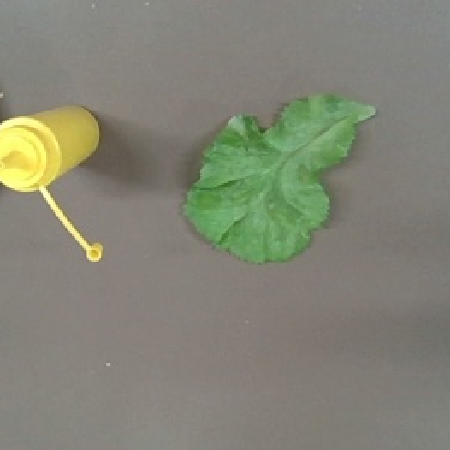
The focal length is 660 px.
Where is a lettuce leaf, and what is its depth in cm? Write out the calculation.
Pixel: (271, 178)
Edge pixels: (235, 255), (304, 98)
Size in the image = √((304 - 235)² + (255 - 98)²) = 171 px
True size ≈ 14.2 cm
Distance = focal length · true size / size in the image = 660 · 14.2 / 171 = 54.8 cm
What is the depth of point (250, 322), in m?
0.592
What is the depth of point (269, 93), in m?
0.536
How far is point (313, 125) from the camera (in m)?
0.533
